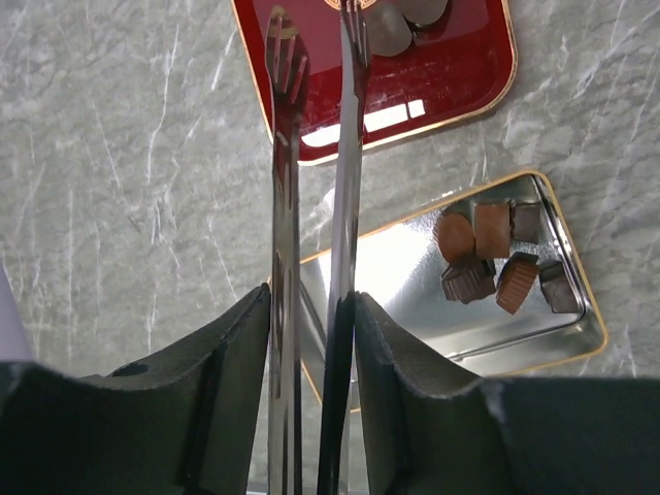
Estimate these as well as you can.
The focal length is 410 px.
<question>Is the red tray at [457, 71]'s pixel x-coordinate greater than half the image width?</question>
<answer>yes</answer>
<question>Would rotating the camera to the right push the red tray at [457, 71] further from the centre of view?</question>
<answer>no</answer>
